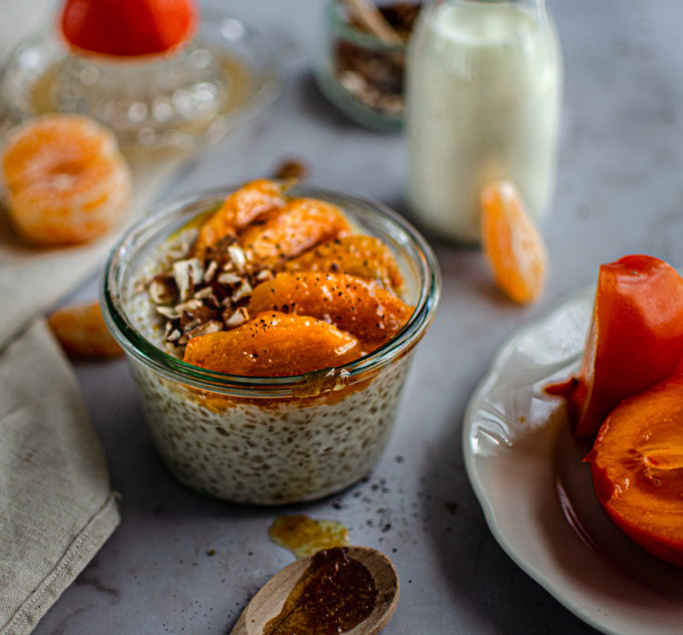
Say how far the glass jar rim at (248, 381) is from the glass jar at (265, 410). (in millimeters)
14 millimeters

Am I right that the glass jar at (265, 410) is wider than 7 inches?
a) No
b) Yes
a

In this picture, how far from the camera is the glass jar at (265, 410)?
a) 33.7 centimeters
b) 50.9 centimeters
a

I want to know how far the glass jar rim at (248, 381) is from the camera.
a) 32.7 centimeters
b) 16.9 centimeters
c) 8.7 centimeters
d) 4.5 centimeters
a

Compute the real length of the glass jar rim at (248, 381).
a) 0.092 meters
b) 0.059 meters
a

